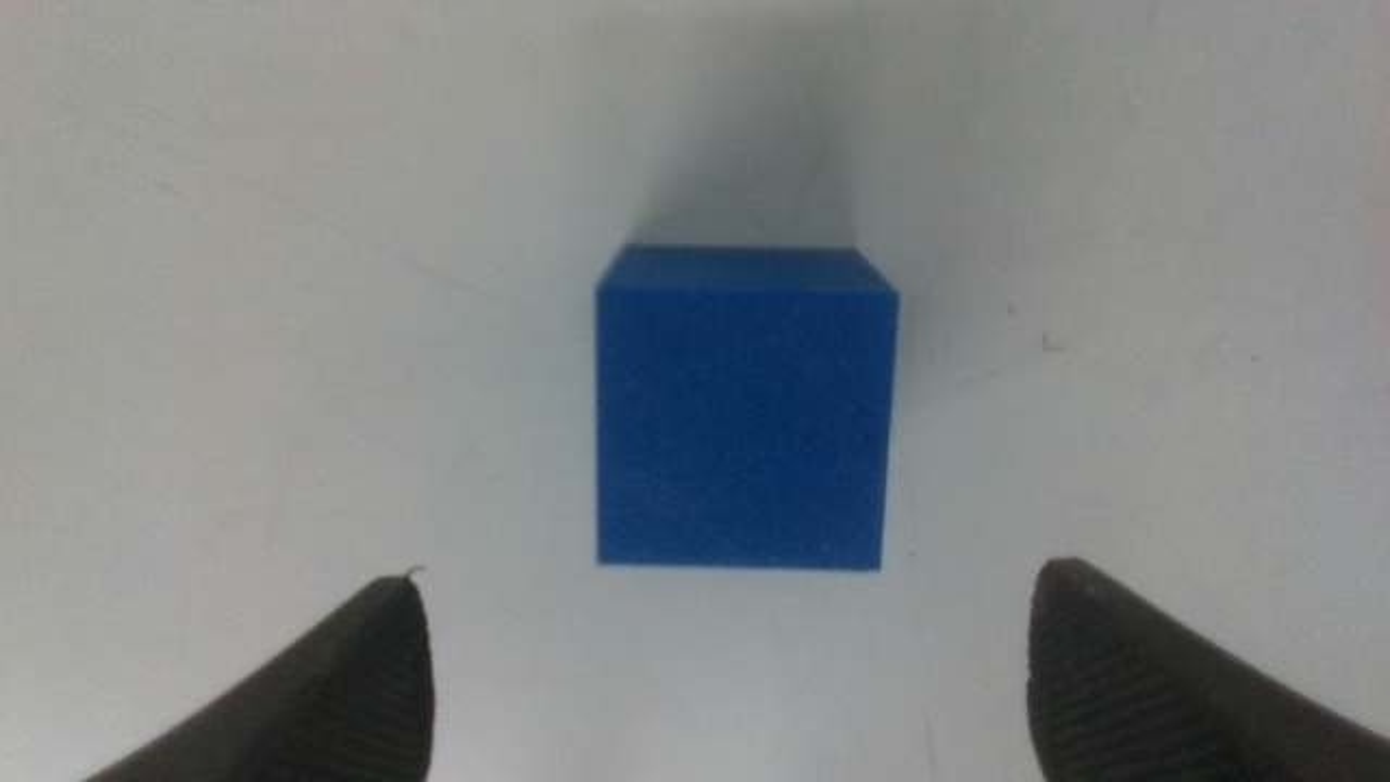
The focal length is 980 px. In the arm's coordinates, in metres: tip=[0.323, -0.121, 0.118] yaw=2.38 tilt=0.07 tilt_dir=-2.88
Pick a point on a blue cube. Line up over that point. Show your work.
Blue cube: at (746, 333)
Where the gripper would land: (707, 497)
Offset right in the image ~ 0.007 m
Offset up in the image ~ 0.027 m
Image right, in the arm's axes = (cos(yaw), sin(yaw)) = (cos(2.38), sin(2.38)) = (-0.724, 0.690)
Image up, in the arm's axes = (-sin(yaw), cos(yaw)) = (-0.690, -0.724)
Move = offset right * image right + offset up * image up = 0.007 * (-0.724, 0.690) + 0.027 * (-0.690, -0.724) = (-0.024, -0.015) m
Goal = tip + move = (0.323, -0.121) + (-0.024, -0.015) = (0.299, -0.136) m
Length of the move = sqrt((-0.024)**2 + (-0.015)**2) = 0.028 m
Lined up before moving (within 0.02 m)? 0.028 >= 0.02, so no
